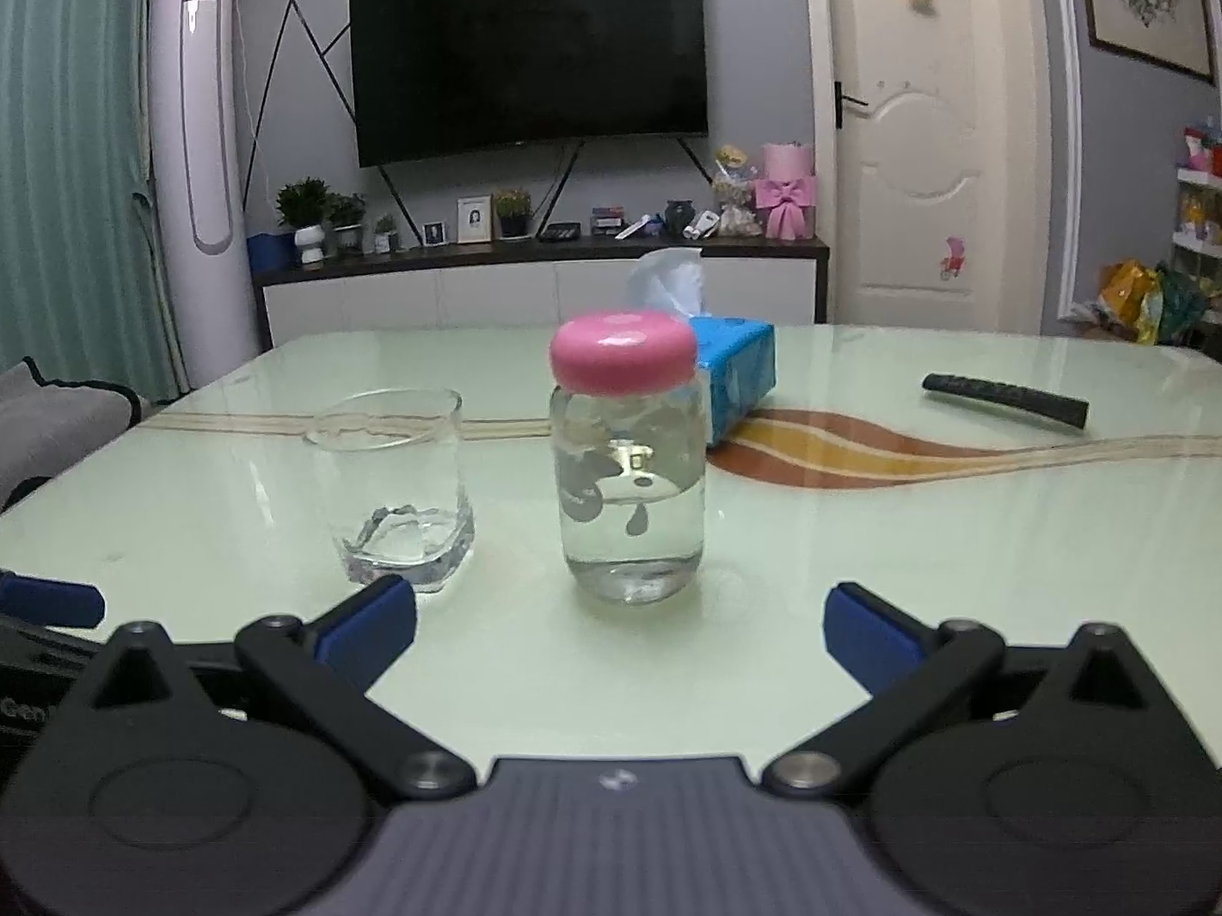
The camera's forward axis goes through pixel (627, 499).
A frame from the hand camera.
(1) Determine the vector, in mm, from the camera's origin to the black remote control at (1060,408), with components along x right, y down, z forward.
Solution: (390, -30, 470)
